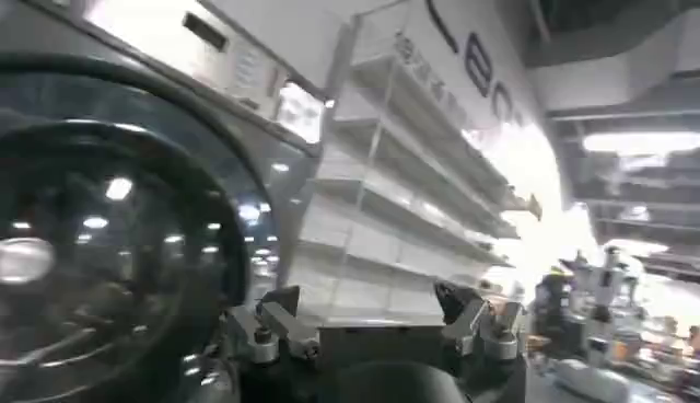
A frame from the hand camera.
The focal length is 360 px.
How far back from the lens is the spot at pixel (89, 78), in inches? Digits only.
17.8

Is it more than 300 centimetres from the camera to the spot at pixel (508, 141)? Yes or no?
Yes

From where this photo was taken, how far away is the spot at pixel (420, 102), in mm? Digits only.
2281

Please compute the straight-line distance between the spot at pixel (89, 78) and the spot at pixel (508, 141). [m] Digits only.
4.693

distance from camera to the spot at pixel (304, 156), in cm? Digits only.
75.1

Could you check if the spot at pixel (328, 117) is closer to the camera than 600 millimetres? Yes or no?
No

